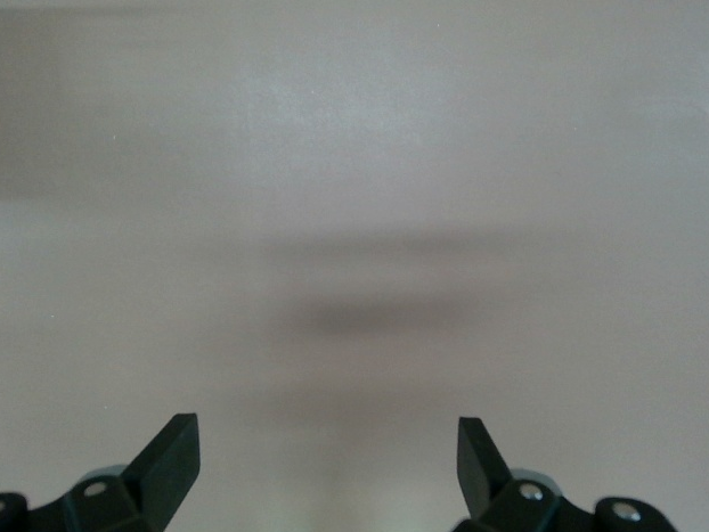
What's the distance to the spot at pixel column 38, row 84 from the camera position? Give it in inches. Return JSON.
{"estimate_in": 20.2}
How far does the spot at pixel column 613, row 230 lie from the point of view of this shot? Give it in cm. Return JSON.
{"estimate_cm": 53.5}
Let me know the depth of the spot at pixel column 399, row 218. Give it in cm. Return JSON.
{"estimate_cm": 53.7}
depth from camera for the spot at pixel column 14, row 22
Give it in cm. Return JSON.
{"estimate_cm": 49.9}
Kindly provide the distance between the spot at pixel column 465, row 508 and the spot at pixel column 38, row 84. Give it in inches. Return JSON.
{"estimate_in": 30.4}
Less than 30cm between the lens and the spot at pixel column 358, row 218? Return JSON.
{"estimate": false}
